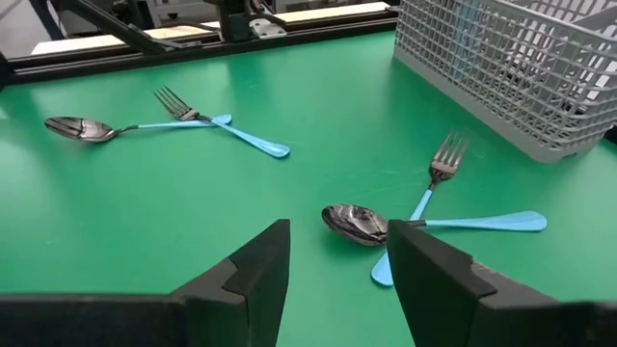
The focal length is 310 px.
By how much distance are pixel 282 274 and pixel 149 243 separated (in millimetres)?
220

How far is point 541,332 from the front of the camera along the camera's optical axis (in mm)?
45

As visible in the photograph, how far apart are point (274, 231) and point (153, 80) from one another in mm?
468

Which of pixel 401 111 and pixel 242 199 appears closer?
pixel 242 199

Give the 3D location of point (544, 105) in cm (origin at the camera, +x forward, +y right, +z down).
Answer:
(31.5, 23.9, -7.1)

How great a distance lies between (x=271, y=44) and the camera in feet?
1.79

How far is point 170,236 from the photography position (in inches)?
10.57

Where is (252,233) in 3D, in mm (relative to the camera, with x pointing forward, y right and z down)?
(271, -50, 51)

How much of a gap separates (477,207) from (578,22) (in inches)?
8.04

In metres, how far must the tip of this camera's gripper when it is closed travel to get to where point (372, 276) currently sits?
0.15

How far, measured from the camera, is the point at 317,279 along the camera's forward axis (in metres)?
0.24

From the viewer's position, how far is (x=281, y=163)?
33.5 cm

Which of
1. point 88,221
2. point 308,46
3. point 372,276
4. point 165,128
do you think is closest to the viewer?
point 372,276

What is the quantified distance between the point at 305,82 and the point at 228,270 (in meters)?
0.43

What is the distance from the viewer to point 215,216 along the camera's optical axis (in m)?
0.28

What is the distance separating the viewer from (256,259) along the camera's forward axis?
72 millimetres

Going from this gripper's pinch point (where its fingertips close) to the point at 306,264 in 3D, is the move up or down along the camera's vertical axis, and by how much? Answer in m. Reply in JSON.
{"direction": "down", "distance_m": 0.053}

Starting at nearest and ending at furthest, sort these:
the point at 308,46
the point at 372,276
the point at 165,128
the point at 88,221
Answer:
the point at 372,276 → the point at 88,221 → the point at 165,128 → the point at 308,46

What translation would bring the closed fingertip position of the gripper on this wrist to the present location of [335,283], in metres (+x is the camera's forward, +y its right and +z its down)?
(0.130, 0.009, 0.065)

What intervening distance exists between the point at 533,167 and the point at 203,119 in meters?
0.38

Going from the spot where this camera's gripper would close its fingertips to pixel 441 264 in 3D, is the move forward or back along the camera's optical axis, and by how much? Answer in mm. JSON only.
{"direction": "back", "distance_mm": 38}

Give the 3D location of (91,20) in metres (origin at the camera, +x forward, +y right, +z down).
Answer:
(0.436, -0.309, -0.219)

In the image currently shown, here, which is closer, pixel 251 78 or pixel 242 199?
pixel 242 199

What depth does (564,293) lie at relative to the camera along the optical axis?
23.3cm

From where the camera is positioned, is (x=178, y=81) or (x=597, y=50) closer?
(x=597, y=50)

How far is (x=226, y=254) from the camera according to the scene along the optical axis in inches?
10.09

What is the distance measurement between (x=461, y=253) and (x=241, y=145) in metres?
0.31
